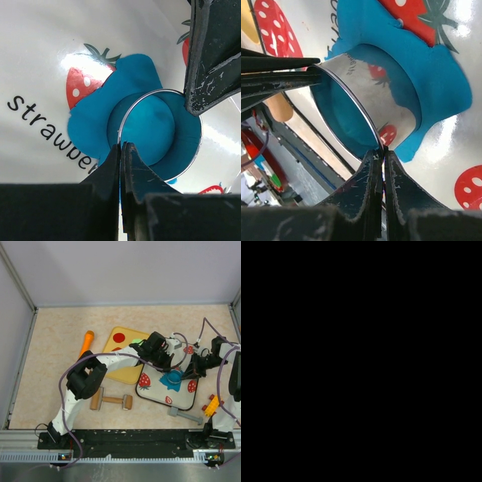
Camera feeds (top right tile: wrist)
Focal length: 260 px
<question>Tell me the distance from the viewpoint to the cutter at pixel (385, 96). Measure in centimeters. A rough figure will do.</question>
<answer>13</answer>
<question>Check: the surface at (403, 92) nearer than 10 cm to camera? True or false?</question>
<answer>False.</answer>
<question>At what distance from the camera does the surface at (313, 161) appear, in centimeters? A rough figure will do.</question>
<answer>50</answer>
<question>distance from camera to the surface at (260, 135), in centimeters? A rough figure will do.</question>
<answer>94</answer>
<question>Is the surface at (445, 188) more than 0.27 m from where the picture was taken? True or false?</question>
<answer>False.</answer>
